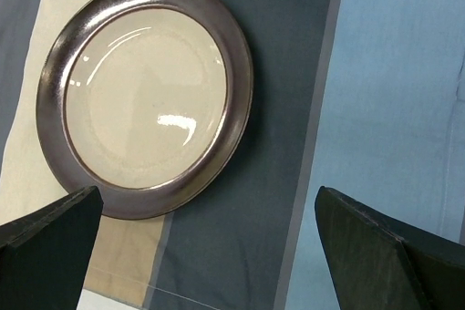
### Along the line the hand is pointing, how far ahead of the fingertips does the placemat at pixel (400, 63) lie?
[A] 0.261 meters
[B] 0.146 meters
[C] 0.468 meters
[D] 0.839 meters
[B]

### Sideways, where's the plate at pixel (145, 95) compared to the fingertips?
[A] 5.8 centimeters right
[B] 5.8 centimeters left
[B]

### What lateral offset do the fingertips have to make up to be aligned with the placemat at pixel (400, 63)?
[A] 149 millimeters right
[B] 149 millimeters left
[A]

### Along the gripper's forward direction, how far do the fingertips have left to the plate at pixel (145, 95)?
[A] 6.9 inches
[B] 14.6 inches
[A]

